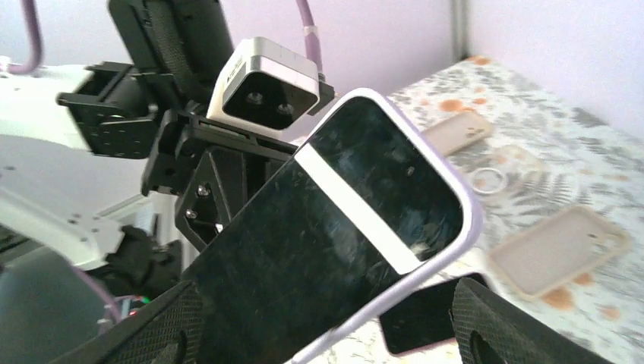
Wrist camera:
What's the actual width across the beige case @ (571,243)? A rough figure will do.
3in
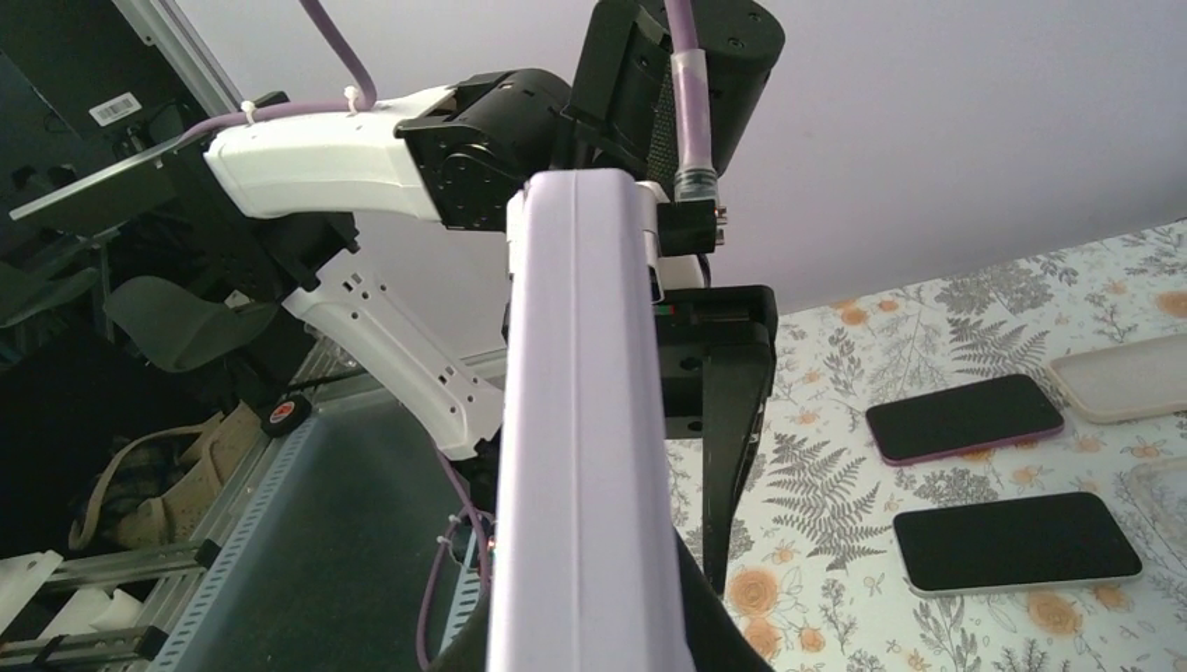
What's the actual width across the phone @ (1011,545)?
A: 6in
B: 3in
C: 25in
D: 12in
B: 3in
